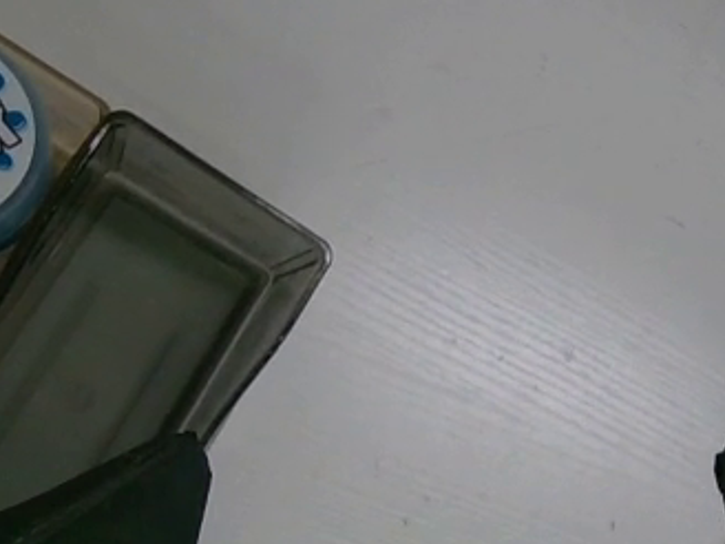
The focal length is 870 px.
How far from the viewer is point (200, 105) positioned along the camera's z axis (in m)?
0.355

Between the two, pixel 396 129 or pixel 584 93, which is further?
pixel 584 93

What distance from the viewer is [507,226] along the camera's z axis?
0.380 meters

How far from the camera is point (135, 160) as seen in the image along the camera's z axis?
0.304 meters

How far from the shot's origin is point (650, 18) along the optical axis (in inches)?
16.43

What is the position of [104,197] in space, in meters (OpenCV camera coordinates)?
(-0.092, -0.026, 0.335)

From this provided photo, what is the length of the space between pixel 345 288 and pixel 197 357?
0.064 metres

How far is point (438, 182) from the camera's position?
0.375 metres

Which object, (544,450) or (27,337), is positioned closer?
(27,337)

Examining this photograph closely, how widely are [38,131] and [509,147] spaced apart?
19.7 centimetres

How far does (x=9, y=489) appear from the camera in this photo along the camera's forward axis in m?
0.314

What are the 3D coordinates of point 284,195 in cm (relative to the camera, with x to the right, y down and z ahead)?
(-3.0, -3.0, 35.8)

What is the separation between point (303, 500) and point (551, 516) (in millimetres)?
109

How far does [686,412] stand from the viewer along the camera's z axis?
15.31 inches

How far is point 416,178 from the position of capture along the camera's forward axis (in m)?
0.373

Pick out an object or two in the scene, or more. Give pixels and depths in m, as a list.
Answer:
- smoky dark translucent bin (96, 348): 0.328 m

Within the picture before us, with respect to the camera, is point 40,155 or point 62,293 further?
point 62,293

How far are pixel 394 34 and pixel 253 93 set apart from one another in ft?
0.221
